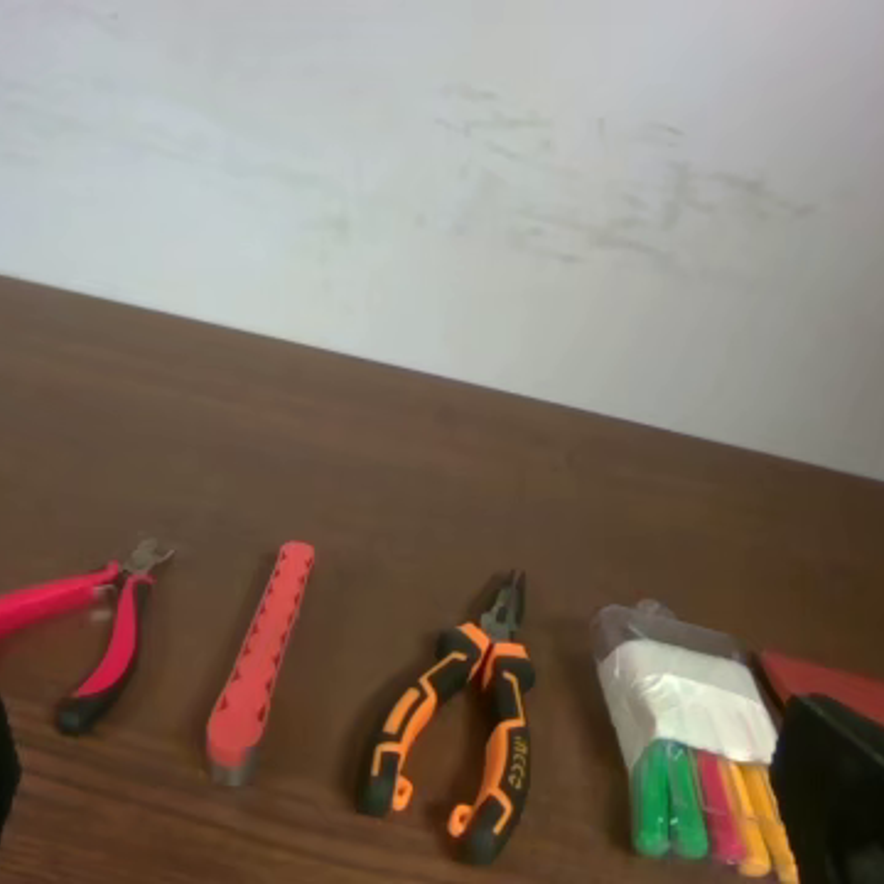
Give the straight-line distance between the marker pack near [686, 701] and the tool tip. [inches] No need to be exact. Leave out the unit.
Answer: 10
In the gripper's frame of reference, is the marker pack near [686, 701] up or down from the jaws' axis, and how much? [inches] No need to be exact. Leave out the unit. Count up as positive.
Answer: -6
